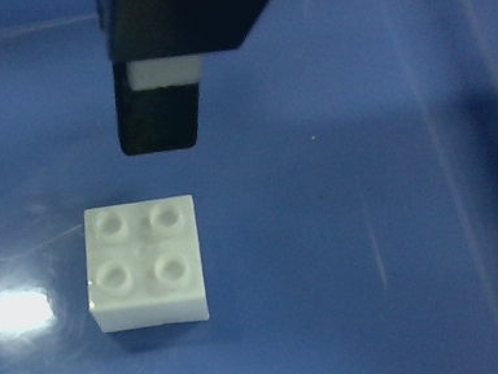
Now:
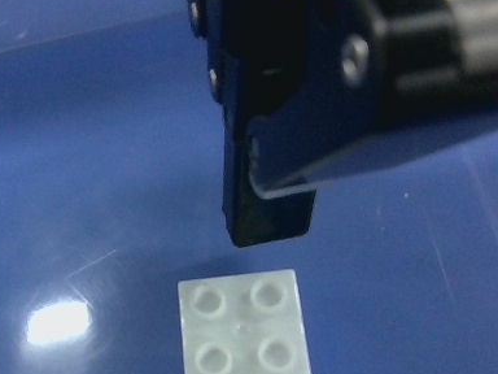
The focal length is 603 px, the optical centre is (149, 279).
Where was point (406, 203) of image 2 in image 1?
[313, 146]
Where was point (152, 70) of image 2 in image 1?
[88, 18]
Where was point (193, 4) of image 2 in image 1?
moved
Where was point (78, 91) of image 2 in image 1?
[16, 36]
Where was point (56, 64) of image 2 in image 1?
out of view
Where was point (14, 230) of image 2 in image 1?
out of view
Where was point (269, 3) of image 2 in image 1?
out of view
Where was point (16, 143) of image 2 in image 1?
out of view
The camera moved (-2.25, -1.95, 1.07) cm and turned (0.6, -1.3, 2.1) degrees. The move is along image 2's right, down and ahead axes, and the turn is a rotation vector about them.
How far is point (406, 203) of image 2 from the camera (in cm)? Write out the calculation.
Match in image 1: (313, 146)
Lens distortion: small
Without the rotation = (313, 146) rotated by (-0.6, 1.3, -2.1) degrees = (322, 146)
Parallax in x = 322 - 406 = -84 px
Pixels from centre = 322 - 149 = 173 px
Depth = (focal length * move right - pixels from centre * move ahead) / parallax = (603 * (-2.25) - 173 * 1.07) / (-84) = (-1356.75 - 185.11) / (-84) = -1541.86 / (-84) = 18.4 cm
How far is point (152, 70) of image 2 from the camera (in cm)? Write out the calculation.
Match in image 1: (88, 18)
Lens distortion: small
Without the rotation = (88, 18) rotated by (-0.6, 1.3, -2.1) degrees = (93, 28)
Parallax in x = 93 - 152 = -59 px
Pixels from centre = 93 - 149 = -56 px
Depth = (focal length * move right - pixels from centre * move ahead) / parallax = (603 * (-2.25) - (-56) * 1.07) / (-59) = (-1356.75 - (-59.92)) / (-59) = -1296.83 / (-59) = 22.0 cm
